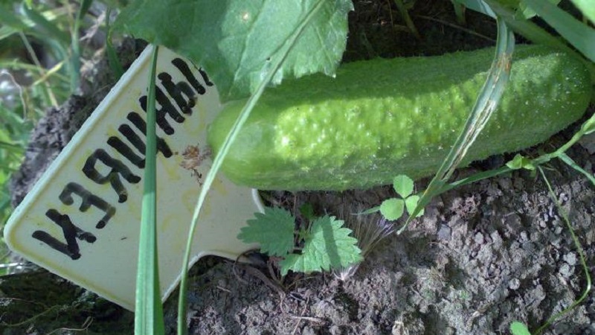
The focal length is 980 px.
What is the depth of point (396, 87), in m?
0.29
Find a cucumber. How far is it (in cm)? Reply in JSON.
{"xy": [395, 120], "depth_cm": 28.9}
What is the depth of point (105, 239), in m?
0.30
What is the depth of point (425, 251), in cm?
30.9
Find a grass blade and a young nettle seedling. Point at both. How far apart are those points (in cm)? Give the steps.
Grass blade: at (474, 117), depth ≈ 27.5 cm
Young nettle seedling: at (313, 240), depth ≈ 29.6 cm
Offset across the image ≈ 5.7 cm
Depth offset = 29.6 - 27.5 = 2.1 cm
Distance = sqrt(offset across the image^2 + depth offset^2) = sqrt(5.7^2 + 2.1^2) = 6.1 cm
